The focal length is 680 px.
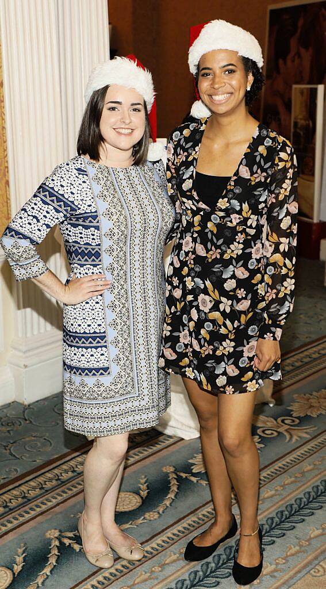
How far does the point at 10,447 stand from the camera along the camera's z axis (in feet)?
11.9

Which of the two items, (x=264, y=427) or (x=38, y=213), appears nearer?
(x=38, y=213)

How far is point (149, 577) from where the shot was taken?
2652 millimetres

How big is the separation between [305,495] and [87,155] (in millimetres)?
1871

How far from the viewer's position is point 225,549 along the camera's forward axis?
2811 mm

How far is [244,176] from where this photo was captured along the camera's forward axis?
226 centimetres

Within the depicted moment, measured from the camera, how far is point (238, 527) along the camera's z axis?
298cm

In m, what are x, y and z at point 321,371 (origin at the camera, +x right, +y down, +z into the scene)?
(1.07, 0.52, 4.61)

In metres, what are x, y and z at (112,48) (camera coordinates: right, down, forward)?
(-0.69, -3.35, 9.30)

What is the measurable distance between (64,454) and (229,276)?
171 centimetres

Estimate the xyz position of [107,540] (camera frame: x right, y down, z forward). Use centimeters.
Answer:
(-23, 100, 280)

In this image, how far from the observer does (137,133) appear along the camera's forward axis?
2357 mm

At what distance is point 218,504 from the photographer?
9.00 ft

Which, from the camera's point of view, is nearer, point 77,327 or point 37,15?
point 77,327

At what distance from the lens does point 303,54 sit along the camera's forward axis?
24.1 ft

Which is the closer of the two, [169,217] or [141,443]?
[169,217]

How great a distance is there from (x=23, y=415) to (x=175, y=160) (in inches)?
83.9

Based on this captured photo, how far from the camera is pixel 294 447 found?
3619 mm

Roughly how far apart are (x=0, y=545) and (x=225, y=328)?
1.37 metres

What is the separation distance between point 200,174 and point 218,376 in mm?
703

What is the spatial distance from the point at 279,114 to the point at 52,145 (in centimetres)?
444
